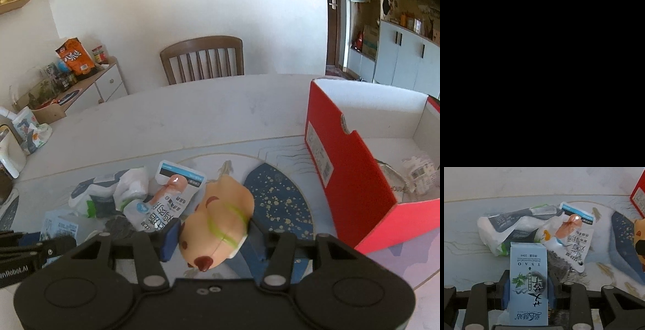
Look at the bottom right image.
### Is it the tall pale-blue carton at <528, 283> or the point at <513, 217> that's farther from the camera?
The point at <513, 217>

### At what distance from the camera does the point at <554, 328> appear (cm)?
6.4 cm

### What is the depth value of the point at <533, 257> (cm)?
13.8 cm

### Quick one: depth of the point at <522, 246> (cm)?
14.0 cm

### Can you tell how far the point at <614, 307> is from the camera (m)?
0.076 m

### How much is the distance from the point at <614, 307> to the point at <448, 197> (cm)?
32.3 cm

